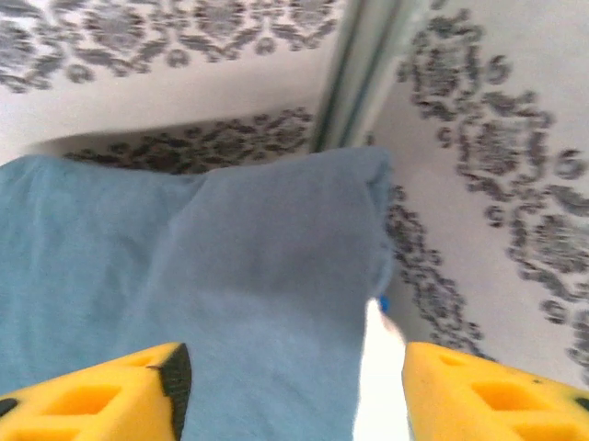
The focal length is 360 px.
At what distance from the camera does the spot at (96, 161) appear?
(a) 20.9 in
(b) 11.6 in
(b) 11.6 in
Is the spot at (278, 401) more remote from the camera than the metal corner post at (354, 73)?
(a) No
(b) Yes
(a) No
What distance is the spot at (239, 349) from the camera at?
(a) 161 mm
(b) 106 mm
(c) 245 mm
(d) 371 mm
(a) 161 mm
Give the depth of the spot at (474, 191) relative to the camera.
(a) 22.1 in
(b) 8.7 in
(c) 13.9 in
(b) 8.7 in
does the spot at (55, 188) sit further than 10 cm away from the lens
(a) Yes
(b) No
(a) Yes
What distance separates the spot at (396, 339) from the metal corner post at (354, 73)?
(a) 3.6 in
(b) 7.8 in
(b) 7.8 in
